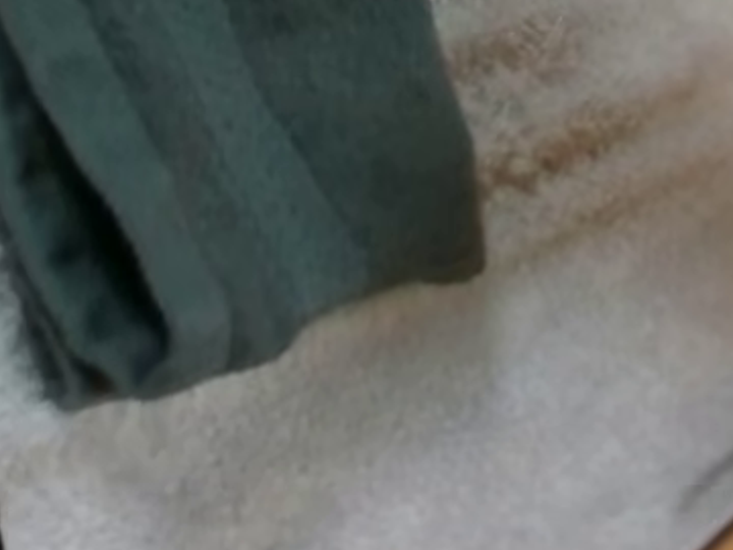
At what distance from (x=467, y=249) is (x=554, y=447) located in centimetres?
8.8

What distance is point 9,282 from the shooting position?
10.66 inches

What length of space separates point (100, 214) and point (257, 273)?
3.8cm

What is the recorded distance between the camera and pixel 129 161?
26.9cm

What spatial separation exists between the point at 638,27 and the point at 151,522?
0.27 m

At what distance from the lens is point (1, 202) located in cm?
26.7

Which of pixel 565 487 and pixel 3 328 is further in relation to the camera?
pixel 565 487

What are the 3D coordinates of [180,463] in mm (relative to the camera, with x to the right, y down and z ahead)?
(-44, 45, 296)

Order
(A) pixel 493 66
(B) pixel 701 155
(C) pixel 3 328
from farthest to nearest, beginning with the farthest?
(B) pixel 701 155
(A) pixel 493 66
(C) pixel 3 328

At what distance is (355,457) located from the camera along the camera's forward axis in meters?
0.34

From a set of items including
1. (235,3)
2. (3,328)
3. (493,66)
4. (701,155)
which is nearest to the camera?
(3,328)

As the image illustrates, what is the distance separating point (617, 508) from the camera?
41.7cm

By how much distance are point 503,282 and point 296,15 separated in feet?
0.37

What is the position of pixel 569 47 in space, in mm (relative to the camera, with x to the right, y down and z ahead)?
(69, -78, 423)

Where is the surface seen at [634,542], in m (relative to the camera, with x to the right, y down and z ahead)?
(0.089, 0.089, 0.422)

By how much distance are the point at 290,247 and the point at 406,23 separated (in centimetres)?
8.0

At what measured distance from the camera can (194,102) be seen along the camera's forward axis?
297 mm

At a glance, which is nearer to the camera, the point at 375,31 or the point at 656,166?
the point at 375,31

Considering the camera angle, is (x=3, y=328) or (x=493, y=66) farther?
(x=493, y=66)

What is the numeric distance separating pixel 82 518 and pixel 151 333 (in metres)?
0.05

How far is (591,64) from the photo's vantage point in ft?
1.42

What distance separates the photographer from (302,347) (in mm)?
326

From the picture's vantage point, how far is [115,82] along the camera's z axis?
0.28m
